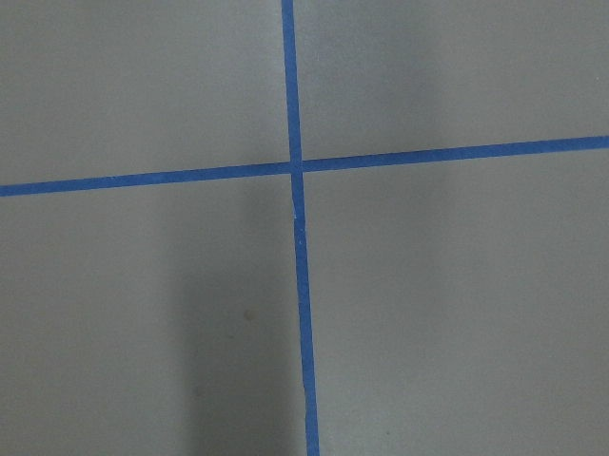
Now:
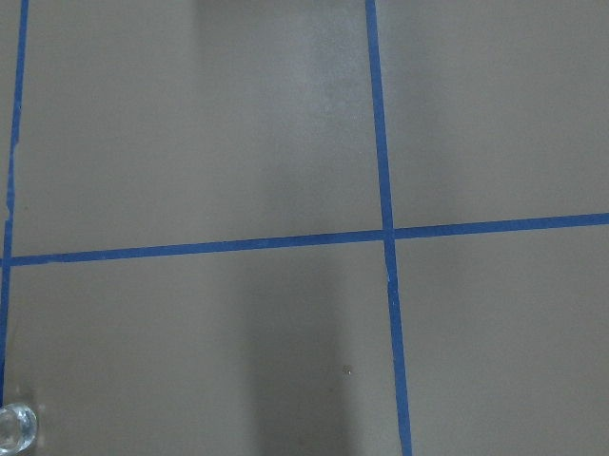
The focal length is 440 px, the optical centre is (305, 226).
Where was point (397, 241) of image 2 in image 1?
[305, 174]
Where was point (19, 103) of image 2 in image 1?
out of view
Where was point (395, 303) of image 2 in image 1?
[301, 242]
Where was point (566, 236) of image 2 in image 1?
[486, 167]
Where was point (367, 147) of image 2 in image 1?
[275, 69]
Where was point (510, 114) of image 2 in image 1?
[432, 32]
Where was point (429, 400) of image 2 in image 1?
[335, 345]
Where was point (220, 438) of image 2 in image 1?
[110, 391]
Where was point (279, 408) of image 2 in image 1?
[174, 357]
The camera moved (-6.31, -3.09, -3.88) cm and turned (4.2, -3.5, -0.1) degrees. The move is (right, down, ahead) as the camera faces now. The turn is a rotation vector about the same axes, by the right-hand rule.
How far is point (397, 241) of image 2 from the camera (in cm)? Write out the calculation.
Match in image 1: (305, 174)
Lens distortion: small
With the camera's turn undone = (305, 174) rotated by (-4.2, 3.5, 0.1) degrees = (332, 206)
Shift in x = 332 - 397 = -65 px
Pixels from centre = 332 - 305 = 27 px
Depth = (focal length * move right - pixels from centre * move ahead) / shift = (440 * (-6.31) - 27 * (-3.88)) / (-65) = (-2776.4 - (-104.76)) / (-65) = -2671.64 / (-65) = 41.1 cm
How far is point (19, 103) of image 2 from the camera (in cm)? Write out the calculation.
Match in image 1: out of view, so can't triangulate
Depth: about 49.5 cm
